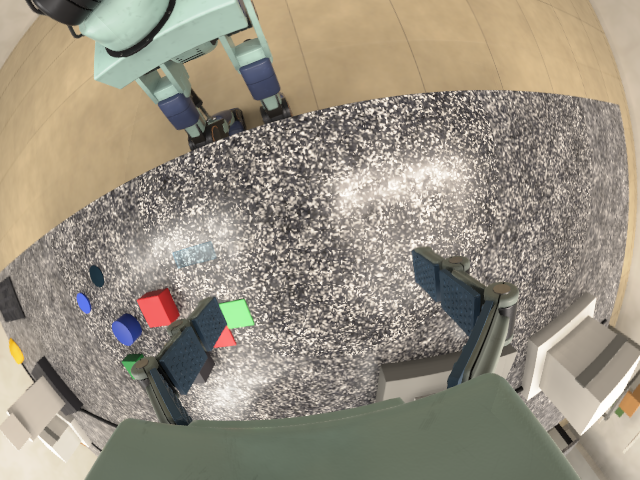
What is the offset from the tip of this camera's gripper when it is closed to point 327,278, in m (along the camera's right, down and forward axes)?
(0.020, 0.048, 0.369)

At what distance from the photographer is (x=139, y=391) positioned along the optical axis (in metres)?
0.65

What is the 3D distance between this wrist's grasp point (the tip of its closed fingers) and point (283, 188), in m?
0.36

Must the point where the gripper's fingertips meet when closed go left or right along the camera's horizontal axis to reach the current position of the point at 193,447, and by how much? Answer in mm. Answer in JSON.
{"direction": "left", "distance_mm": 21}

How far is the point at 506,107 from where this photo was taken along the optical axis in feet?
1.45

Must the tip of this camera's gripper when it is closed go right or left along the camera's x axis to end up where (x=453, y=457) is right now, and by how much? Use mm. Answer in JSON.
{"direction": "right", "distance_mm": 24}

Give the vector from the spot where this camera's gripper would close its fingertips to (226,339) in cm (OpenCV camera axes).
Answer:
(-22.8, 21.3, 39.9)

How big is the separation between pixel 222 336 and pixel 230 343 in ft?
0.09

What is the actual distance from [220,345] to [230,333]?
5.4cm

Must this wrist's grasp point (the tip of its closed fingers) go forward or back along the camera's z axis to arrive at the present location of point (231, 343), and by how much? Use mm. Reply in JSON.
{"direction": "forward", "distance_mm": 402}

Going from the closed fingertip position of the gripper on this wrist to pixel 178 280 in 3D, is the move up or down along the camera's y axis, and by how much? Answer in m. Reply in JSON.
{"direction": "down", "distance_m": 0.063}

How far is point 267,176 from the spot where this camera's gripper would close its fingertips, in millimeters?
369

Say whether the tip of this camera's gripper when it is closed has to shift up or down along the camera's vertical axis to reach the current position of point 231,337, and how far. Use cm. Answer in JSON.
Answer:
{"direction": "down", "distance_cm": 20.5}

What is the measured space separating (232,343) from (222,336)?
1.20 inches

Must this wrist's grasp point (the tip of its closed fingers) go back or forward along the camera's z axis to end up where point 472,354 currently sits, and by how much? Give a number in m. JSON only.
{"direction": "back", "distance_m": 0.105}

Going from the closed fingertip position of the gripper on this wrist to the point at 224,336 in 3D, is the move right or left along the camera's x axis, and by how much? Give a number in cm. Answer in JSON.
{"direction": "left", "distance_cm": 23.2}

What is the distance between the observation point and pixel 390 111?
1.488 ft

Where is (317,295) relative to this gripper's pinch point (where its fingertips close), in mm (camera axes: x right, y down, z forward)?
(-2, 87, 379)

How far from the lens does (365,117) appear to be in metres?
0.46

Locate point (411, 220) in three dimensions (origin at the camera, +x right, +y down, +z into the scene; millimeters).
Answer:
(192, -41, 508)
